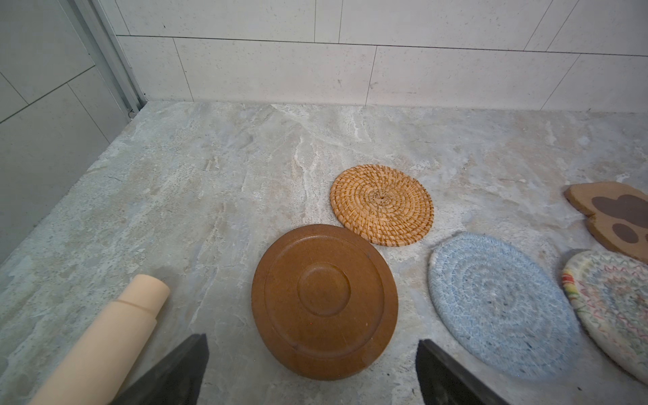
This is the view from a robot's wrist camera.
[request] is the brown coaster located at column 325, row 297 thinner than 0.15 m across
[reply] yes
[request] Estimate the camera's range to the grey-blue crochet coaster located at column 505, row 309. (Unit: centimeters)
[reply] approx. 17 cm
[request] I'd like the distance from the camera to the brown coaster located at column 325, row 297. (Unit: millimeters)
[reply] approx. 172 mm
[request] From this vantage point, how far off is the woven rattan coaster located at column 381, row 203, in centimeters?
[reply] approx. 24 cm
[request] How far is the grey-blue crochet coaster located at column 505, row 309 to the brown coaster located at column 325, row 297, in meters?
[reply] approx. 0.14 m
